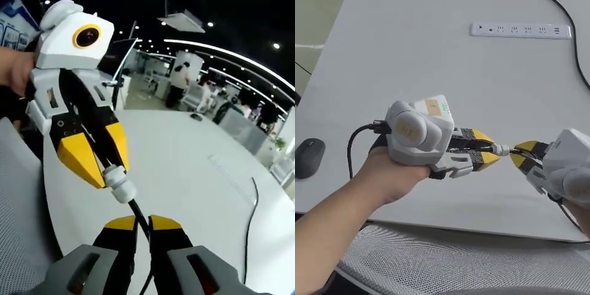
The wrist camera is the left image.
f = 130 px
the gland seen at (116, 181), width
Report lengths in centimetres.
1.7 centimetres
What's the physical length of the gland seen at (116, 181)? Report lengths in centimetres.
3.3 centimetres
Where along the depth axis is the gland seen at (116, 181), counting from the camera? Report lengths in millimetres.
102 millimetres
